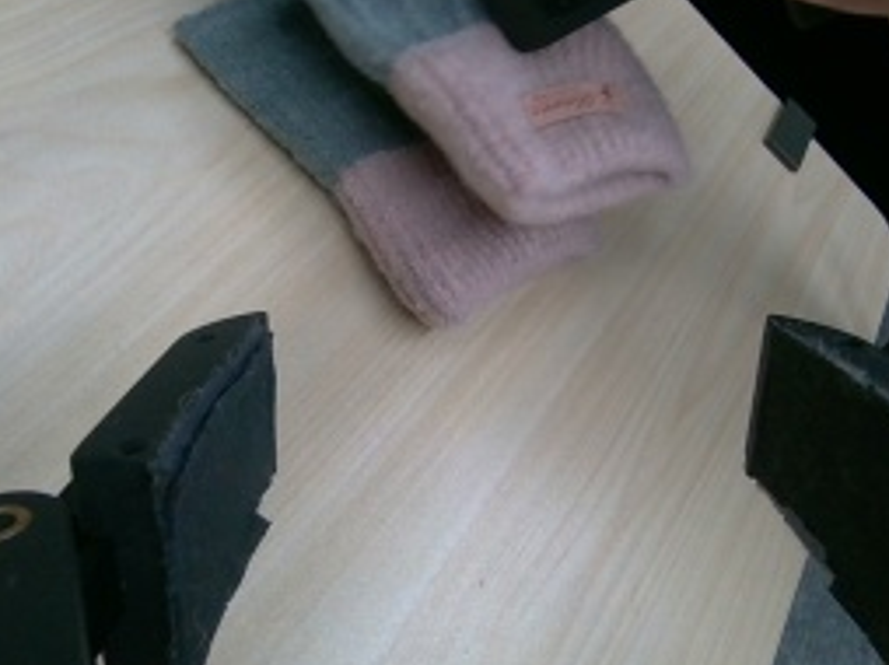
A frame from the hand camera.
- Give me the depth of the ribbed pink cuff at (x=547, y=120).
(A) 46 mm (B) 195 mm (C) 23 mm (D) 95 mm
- B
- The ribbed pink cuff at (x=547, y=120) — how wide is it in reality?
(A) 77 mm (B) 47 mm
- B
